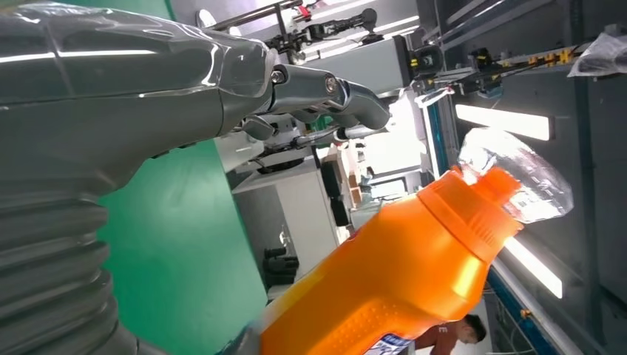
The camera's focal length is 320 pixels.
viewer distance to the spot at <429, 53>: 149.5cm.
